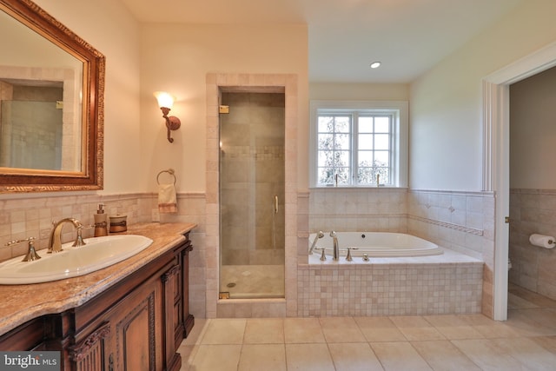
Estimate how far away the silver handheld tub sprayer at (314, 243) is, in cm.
226.4
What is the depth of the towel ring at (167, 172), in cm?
196.3
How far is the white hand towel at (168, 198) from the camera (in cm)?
187.5
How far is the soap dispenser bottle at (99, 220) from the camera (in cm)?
142.7
